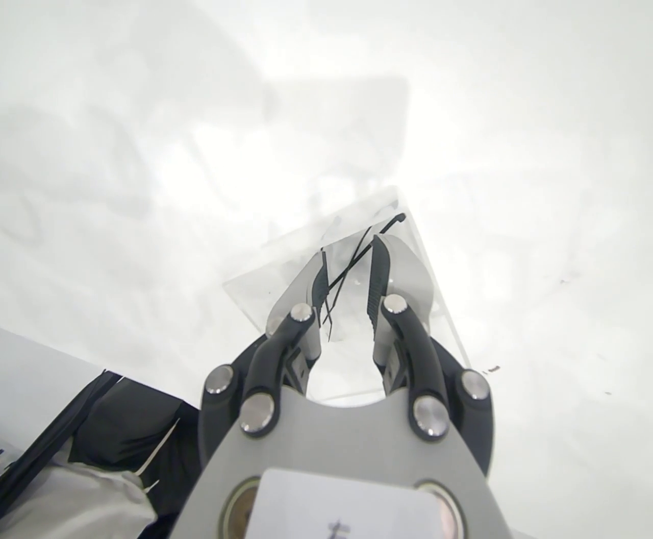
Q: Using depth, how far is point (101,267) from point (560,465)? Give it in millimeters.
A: approx 413mm
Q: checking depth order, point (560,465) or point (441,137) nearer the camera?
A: The closer one is point (441,137).
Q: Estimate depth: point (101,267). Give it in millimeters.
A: Estimated at 174mm.
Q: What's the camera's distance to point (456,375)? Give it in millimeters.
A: I'd estimate 70mm.
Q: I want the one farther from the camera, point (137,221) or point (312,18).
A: The more distant is point (137,221).
